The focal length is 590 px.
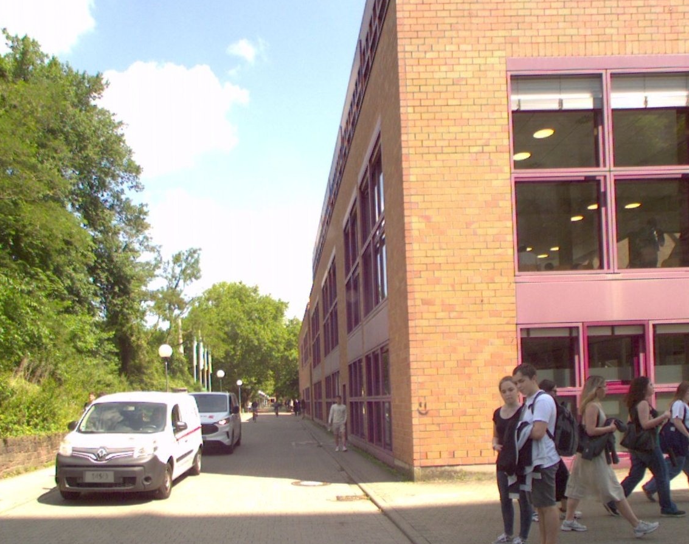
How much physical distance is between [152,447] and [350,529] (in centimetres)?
381

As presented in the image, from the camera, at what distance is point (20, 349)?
42.6 ft

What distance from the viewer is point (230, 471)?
41.9 ft

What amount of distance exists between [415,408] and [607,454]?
4671 millimetres

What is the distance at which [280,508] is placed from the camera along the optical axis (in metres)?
8.31

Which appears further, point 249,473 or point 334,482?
point 249,473

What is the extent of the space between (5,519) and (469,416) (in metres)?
7.79

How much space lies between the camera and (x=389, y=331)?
41.6ft

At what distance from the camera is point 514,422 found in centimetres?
531

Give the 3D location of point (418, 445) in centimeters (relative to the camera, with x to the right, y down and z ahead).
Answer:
(135, 310, 1049)

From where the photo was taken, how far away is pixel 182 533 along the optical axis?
658 cm

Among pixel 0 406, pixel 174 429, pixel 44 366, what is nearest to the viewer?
pixel 174 429

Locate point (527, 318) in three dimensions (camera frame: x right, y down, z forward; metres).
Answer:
(3.33, 0.88, 11.26)

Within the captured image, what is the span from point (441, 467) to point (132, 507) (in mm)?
5478

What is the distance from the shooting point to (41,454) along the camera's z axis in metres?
13.5

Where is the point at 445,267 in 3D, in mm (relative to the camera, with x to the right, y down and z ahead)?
(1813, -44, 11282)

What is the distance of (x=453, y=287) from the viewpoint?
11215mm

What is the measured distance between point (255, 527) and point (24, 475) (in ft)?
26.9

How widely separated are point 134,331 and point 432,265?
33537 mm

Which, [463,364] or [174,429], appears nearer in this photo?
[174,429]

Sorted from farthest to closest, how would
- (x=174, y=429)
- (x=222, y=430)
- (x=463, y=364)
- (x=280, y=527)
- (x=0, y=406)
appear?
(x=222, y=430) > (x=0, y=406) > (x=463, y=364) > (x=174, y=429) > (x=280, y=527)

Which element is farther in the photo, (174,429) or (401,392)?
(401,392)

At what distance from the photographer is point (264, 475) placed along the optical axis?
1225cm
